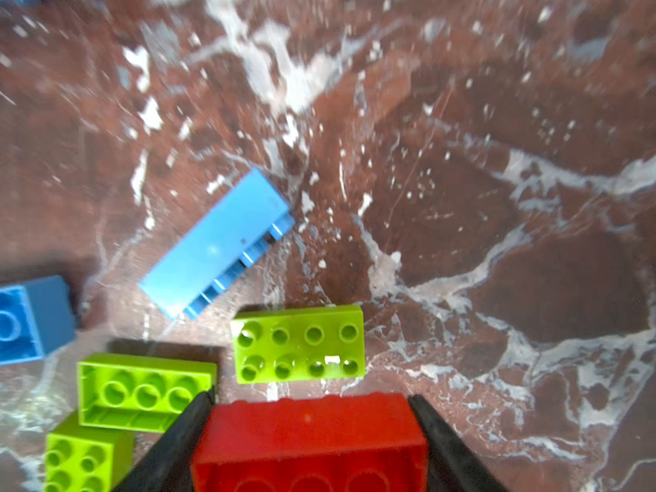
- the red brick at [309, 443] z distance from camera: 7 cm
- depth order pixel [103, 165] vs pixel [536, 429] - farther: Pixel [536, 429]
- camera-to-pixel [200, 382] distance: 13 cm
- pixel [185, 116] camera depth: 13 cm
- pixel [25, 183] distance from lens: 12 cm
